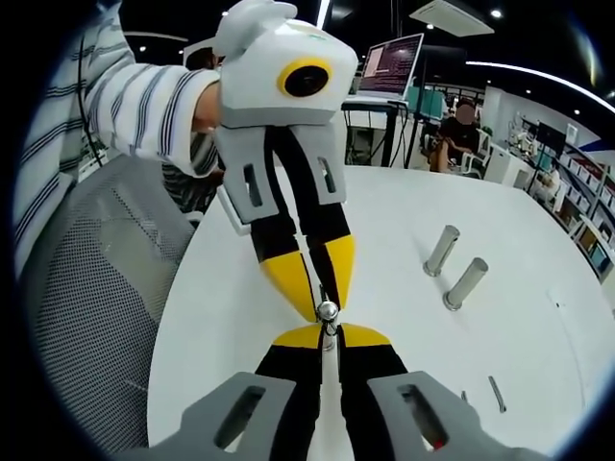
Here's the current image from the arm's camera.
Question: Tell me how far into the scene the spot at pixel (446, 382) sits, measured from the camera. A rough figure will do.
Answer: Maybe 12 cm.

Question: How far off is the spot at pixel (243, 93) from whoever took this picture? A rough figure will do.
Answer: Roughly 8 cm.

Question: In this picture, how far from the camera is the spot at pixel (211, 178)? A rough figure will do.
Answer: It's 70 cm away.

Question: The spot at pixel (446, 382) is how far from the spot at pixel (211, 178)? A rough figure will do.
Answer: About 87 cm apart.

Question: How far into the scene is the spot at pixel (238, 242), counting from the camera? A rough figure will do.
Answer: The spot at pixel (238, 242) sits about 25 cm away.

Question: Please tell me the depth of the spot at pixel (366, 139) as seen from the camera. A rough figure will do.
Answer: Estimated at 215 cm.

